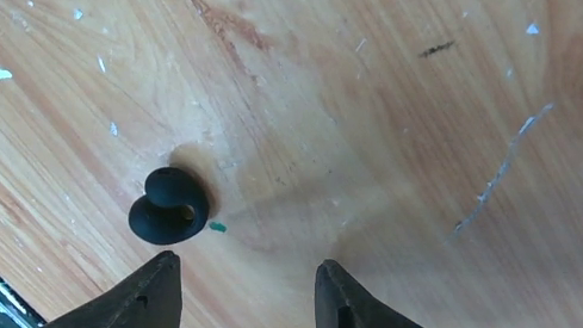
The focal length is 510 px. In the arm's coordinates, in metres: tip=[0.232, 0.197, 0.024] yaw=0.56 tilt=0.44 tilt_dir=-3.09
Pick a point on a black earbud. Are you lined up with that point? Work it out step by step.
Black earbud: at (168, 214)
Going straight down, the gripper lands at: (262, 238)
Offset right in the image ≈ -0.028 m
Offset up in the image ≈ 0.007 m
Image right, in the arm's axes = (cos(yaw), sin(yaw)) = (cos(0.56), sin(0.56)) = (0.847, 0.531)
Image up, in the arm's axes = (-sin(yaw), cos(yaw)) = (-0.531, 0.847)
Move = offset right × image right + offset up × image up = -0.028 × (0.847, 0.531) + 0.007 × (-0.531, 0.847) = (-0.027, -0.009) m
Goal = tip + move = (0.232, 0.197) + (-0.027, -0.009) = (0.205, 0.188) m
Length of the move = √((-0.027)² + (-0.009)²) = 0.028 m
Lined up (within 0.02 m)? 0.028 ≥ 0.02, so no
